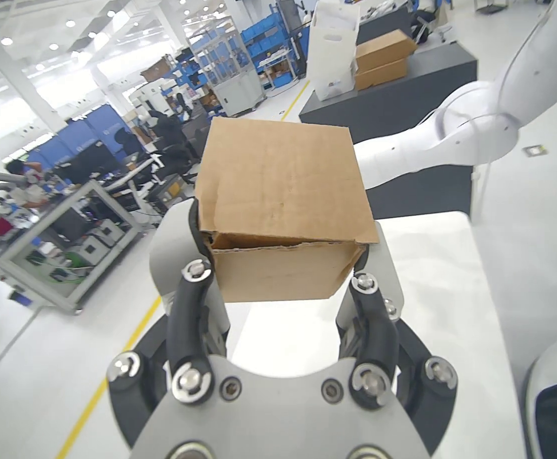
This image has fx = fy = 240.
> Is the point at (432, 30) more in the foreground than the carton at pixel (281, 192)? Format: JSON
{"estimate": false}
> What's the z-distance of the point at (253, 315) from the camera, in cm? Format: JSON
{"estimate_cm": 72}
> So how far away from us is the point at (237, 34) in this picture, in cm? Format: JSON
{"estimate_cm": 576}
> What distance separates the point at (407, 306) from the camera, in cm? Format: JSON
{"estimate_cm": 54}
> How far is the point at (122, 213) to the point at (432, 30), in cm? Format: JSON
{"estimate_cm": 605}
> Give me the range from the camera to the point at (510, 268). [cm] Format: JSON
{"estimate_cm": 110}
